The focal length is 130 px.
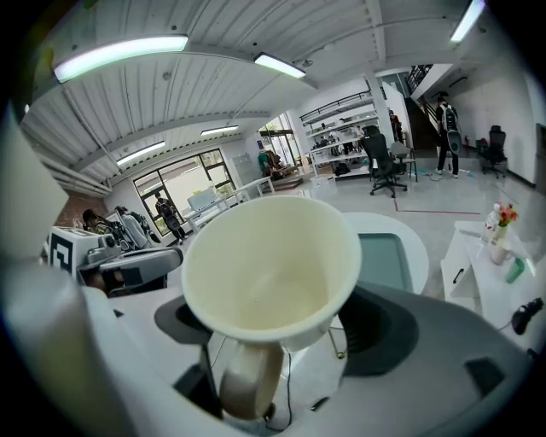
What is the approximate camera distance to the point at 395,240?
314mm

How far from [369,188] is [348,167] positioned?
1.321 m

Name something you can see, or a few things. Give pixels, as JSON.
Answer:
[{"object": "cup", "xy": [274, 265]}]

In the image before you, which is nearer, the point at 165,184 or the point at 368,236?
the point at 368,236

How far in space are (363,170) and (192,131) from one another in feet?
16.038

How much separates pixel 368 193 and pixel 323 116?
2353 mm

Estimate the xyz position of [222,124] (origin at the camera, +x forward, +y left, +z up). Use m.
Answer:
(3.428, 1.770, 2.994)

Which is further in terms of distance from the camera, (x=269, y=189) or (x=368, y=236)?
(x=269, y=189)

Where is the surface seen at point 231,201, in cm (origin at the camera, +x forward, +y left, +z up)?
(477.4, 175.8, 62.5)

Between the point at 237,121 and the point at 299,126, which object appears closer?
the point at 237,121

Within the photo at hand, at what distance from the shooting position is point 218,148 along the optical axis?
4.682 m

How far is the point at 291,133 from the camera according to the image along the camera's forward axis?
5375mm

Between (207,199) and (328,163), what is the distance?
317.2 cm

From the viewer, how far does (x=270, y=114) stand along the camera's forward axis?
3.852 m

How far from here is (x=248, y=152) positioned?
5062 millimetres

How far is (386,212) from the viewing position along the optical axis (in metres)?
1.407

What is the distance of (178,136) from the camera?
286.2 cm

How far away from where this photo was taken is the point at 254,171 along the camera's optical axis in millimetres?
5333
